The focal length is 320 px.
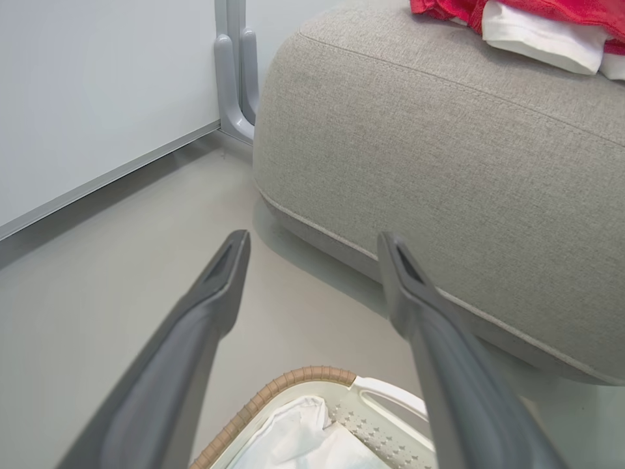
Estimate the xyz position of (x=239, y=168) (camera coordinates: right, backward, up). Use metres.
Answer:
(-0.153, -0.670, 0.142)

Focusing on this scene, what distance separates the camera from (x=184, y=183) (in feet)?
2.01

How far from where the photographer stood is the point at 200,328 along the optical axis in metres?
0.07

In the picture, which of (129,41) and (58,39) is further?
(129,41)

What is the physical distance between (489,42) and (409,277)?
0.984 feet

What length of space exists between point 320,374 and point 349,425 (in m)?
0.09

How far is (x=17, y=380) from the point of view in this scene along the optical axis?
1.134ft

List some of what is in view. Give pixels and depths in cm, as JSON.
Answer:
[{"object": "white panel", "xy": [18, 98], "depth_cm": 34.1}, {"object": "grey post", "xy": [236, 78], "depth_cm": 60.5}]

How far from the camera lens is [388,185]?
33.0 centimetres

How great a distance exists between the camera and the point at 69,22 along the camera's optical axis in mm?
347

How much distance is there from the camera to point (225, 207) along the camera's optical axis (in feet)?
1.92

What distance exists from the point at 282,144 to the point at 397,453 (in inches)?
13.31

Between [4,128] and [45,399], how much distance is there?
315 mm

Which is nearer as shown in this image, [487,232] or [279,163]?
[487,232]

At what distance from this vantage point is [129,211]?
1.785ft

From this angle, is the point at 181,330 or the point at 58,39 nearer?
the point at 181,330

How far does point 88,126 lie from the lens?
0.43m

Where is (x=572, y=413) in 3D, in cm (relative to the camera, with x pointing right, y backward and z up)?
(34.3, -41.5, -23.7)
